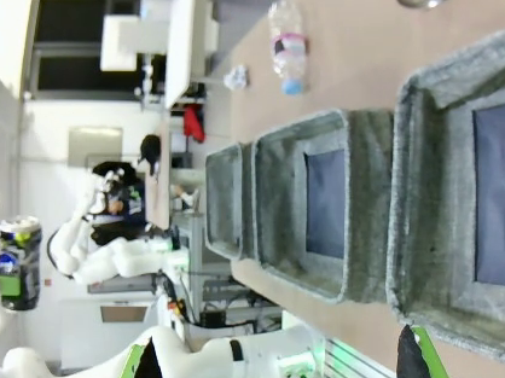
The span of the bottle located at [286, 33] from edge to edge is 5.7 centimetres.
